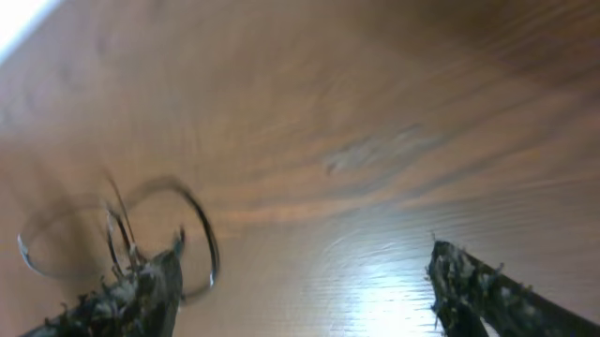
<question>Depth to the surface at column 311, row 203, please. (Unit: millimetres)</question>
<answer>253</answer>
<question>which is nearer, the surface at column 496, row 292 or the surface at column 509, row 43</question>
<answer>surface at column 496, row 292</answer>
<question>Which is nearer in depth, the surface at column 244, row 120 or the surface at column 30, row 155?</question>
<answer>surface at column 244, row 120</answer>
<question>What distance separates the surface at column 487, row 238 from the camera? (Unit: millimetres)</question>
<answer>196</answer>
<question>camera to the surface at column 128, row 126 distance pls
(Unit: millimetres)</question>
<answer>357</answer>
